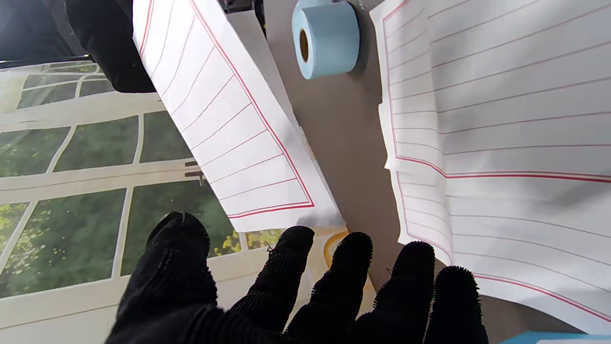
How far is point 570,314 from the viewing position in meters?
0.16

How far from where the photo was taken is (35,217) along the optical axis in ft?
1.59

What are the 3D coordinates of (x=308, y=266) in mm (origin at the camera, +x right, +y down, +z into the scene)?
(18, 154, 479)

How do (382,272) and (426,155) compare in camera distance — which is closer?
(426,155)

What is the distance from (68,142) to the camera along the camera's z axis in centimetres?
62.1

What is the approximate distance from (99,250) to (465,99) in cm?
56.6

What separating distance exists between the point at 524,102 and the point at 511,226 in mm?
84

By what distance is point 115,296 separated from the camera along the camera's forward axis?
0.41 m

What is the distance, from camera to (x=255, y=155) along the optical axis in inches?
6.73

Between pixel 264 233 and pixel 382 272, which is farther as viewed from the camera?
pixel 264 233

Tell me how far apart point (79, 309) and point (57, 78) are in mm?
789

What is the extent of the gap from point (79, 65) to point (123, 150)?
0.51 metres

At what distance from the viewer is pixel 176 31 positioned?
0.17 m

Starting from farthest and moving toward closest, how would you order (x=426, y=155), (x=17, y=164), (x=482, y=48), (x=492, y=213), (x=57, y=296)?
(x=17, y=164) > (x=57, y=296) > (x=426, y=155) > (x=492, y=213) > (x=482, y=48)

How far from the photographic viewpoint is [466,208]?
0.20m

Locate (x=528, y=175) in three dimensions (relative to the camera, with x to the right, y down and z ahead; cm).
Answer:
(14.4, -0.5, 16.2)

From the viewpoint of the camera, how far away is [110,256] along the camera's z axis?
448 mm

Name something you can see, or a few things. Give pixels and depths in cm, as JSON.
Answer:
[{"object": "pale blue label roll", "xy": [325, 39], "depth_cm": 31.7}]
